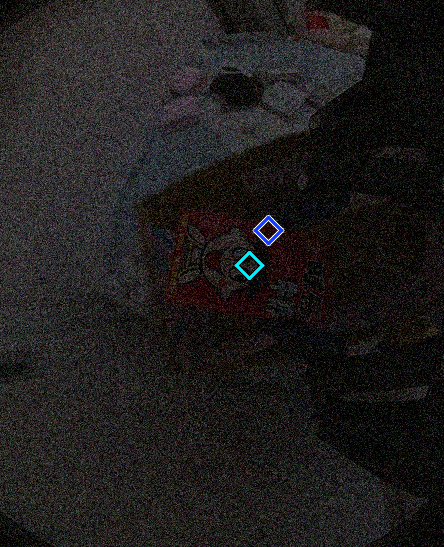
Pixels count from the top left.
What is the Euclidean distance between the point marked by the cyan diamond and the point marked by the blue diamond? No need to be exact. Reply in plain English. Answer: My estimate is 2 cm.
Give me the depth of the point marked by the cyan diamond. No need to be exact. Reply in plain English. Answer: Roughly 10 cm.
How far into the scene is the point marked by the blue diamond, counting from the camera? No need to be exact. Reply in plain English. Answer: It's roughly 10 cm from the lens.
